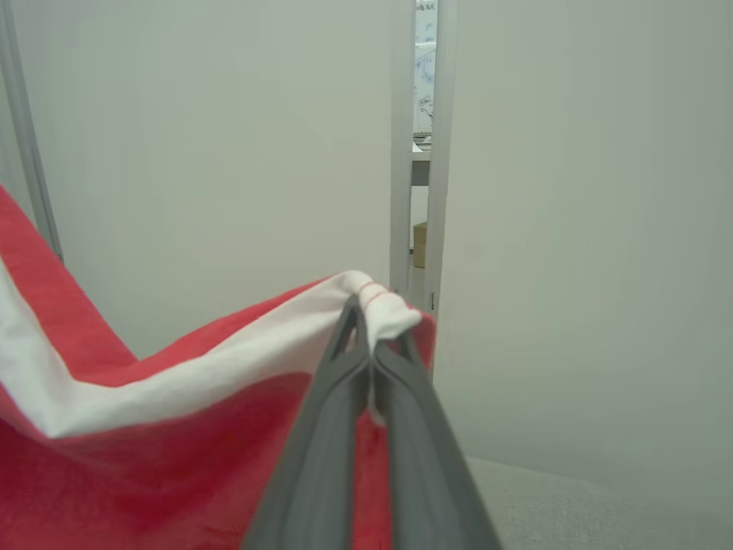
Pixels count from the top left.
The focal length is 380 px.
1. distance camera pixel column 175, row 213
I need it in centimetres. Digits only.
85.7
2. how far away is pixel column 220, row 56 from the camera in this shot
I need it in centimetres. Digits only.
72.1
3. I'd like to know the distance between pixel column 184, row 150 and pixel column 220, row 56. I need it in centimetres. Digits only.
20.8
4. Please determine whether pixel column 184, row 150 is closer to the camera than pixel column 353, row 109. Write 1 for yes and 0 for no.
0
